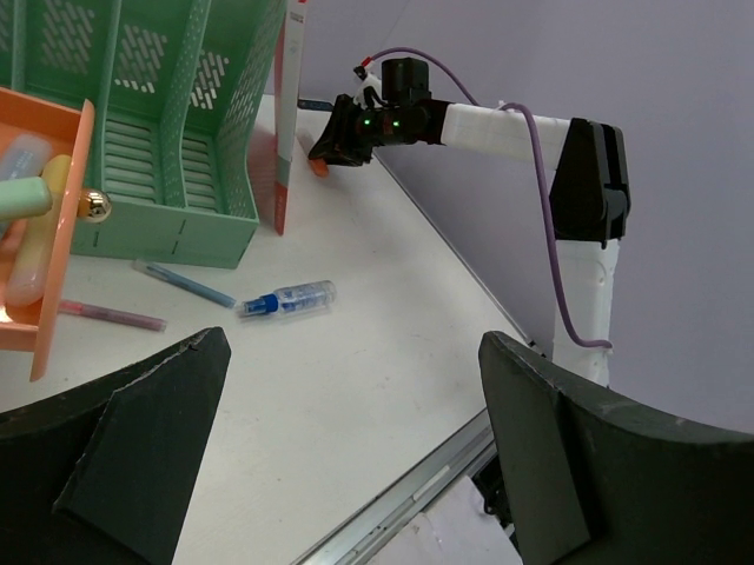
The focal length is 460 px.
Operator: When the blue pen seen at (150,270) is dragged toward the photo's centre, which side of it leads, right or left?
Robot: Right.
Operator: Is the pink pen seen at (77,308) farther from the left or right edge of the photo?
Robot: Right.
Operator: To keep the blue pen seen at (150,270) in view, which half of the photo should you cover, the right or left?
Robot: Right.
